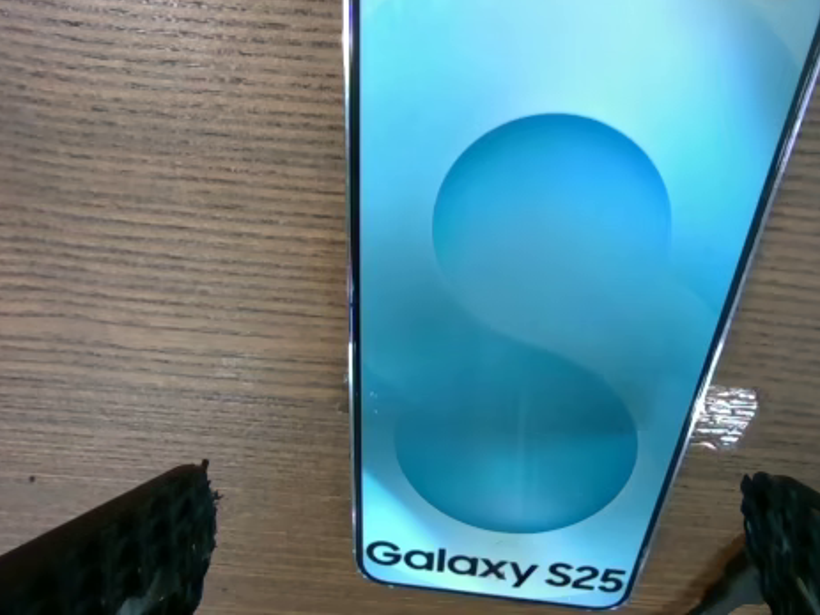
Checking: how far is the phone at 580,103 from my camera right now? (Unit: cm) A rough figure will do. Digits only. 9
Along the gripper frame's vertical axis, how far is the phone at 580,103 from where the gripper points? (Unit: cm) A rough figure will do. Digits only. Count down as positive. -6
Can you confirm the phone at 580,103 lies to the right of the end effector? Write 1 for yes and 0 for no. 1
